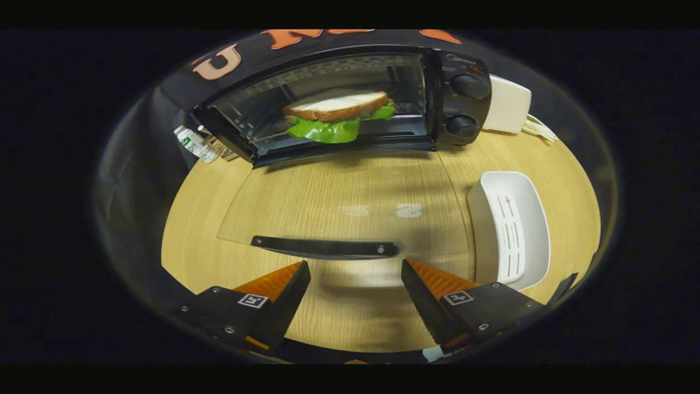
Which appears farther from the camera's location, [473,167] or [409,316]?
[473,167]

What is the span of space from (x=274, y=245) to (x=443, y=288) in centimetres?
18.5

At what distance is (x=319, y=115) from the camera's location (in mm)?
188

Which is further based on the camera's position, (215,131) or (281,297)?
(215,131)

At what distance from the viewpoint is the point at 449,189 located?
0.202 m

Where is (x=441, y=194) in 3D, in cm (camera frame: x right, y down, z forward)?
(10.6, -1.4, 20.1)

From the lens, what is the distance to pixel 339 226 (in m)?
0.211

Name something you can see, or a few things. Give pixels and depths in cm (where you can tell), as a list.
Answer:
- white tray [512,224]
- toaster oven [460,81]
- door handle [325,248]
- sandwich [338,114]: 18.4 cm
- glass door [350,203]

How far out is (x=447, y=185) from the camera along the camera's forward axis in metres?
0.206

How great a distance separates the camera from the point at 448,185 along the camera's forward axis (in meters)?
0.205

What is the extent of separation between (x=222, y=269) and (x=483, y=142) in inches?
19.41

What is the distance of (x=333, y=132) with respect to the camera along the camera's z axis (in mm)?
194

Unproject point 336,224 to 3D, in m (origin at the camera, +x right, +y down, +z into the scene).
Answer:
(-0.023, 0.027, 0.214)

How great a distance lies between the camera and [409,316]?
0.143 metres

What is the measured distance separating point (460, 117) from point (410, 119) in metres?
0.082

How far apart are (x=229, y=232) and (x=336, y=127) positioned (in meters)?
0.255

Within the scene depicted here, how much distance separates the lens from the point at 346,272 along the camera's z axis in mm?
180

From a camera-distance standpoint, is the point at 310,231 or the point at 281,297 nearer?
the point at 281,297
